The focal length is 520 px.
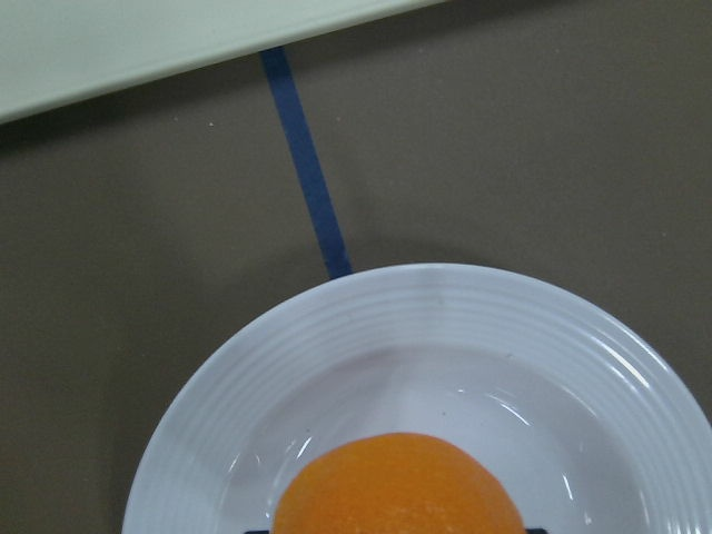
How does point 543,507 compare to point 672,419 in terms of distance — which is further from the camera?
point 543,507

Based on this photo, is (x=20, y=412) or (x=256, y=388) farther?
(x=20, y=412)

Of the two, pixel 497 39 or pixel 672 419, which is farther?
pixel 497 39

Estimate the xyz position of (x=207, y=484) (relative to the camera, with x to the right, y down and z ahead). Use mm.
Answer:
(-50, 72, 173)

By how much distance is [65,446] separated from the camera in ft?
0.652

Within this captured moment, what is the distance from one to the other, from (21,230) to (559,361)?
0.201 metres

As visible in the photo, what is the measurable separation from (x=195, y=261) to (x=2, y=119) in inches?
3.49

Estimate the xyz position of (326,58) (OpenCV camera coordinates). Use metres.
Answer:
(-0.011, -0.078, 0.191)

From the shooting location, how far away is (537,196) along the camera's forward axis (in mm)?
194

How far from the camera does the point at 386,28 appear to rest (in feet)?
0.624

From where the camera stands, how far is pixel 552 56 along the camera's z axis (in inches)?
7.51

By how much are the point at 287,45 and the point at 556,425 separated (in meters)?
0.169

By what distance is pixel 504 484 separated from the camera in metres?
0.190

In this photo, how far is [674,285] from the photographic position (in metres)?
0.195

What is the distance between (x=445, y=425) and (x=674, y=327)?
0.314 feet

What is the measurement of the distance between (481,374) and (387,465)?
5.7 cm

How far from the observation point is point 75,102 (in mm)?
191

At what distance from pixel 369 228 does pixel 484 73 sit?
0.071 m

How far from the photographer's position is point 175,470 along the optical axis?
17.0 centimetres

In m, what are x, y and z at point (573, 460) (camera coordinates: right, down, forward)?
(0.078, 0.068, 0.184)

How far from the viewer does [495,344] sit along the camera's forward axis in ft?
0.571
